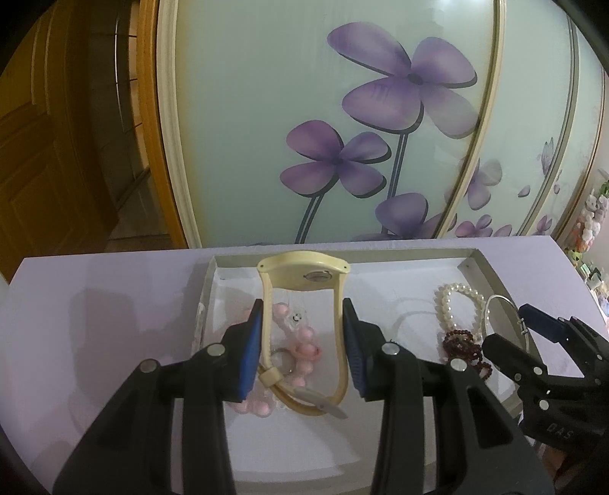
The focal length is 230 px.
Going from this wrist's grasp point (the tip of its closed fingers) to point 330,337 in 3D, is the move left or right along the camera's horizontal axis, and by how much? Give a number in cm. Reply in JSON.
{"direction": "right", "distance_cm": 2.1}

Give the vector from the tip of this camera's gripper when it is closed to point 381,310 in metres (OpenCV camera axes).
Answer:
(0.068, 0.019, 0.062)

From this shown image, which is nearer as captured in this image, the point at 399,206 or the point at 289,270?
the point at 289,270

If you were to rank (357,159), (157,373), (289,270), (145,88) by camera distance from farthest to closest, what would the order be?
1. (357,159)
2. (145,88)
3. (289,270)
4. (157,373)

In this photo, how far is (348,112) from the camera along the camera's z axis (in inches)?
17.64

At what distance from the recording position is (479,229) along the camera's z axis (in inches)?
33.47

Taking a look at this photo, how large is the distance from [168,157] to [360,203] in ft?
1.662

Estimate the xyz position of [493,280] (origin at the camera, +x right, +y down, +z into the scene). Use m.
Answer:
(0.217, 0.036, 0.200)

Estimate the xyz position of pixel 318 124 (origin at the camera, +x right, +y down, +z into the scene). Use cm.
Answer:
(3.3, -27.2, 46.1)

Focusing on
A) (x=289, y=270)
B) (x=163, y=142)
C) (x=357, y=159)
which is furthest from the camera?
(x=357, y=159)

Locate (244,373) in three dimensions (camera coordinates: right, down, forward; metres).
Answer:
(-0.021, 0.044, 0.072)

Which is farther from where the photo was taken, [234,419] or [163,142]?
[163,142]

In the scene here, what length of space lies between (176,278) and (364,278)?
181 mm

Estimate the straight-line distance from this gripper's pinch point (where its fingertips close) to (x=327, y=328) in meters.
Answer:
0.057

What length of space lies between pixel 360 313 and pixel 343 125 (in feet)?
1.430

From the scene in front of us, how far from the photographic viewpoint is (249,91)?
387 mm

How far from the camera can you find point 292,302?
190mm

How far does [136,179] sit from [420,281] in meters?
2.457

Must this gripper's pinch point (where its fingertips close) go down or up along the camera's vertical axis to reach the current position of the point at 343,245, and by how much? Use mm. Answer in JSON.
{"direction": "up", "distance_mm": 39}

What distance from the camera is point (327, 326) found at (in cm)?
17.8

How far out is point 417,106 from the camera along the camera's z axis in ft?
1.447

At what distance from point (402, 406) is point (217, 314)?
0.155m

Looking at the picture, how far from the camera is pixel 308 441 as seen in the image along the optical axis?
112 mm

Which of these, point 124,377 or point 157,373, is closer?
point 157,373

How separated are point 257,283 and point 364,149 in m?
0.456

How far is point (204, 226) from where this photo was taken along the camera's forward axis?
0.601 metres

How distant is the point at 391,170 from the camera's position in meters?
0.564
